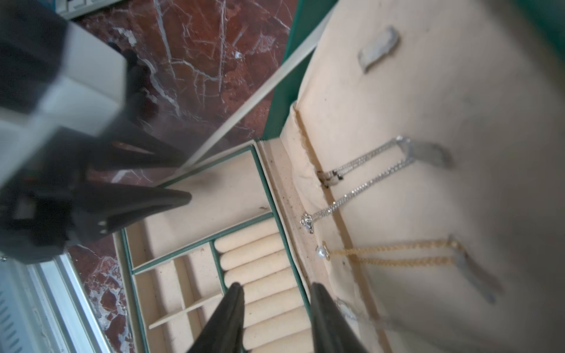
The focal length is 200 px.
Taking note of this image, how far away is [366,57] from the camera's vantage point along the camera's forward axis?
8.7 cm

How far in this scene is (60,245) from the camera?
13.0cm

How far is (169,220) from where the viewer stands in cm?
21.1

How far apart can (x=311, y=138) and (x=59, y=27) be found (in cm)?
13.7

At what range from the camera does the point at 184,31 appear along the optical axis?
30.1 centimetres

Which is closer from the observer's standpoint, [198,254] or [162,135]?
[198,254]

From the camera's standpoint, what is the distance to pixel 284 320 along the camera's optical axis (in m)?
0.17

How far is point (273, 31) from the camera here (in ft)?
0.92

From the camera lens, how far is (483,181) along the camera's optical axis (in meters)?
0.06

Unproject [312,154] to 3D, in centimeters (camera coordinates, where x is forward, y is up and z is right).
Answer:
(15.7, 1.7, 2.8)

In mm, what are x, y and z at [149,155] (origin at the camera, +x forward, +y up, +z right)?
(189, 20, -121)

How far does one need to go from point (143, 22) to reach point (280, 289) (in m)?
0.41

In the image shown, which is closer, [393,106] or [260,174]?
[393,106]

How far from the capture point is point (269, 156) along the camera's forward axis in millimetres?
198

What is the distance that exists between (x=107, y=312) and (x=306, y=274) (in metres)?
0.27

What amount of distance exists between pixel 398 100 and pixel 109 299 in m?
0.36

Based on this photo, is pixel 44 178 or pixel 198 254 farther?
pixel 198 254
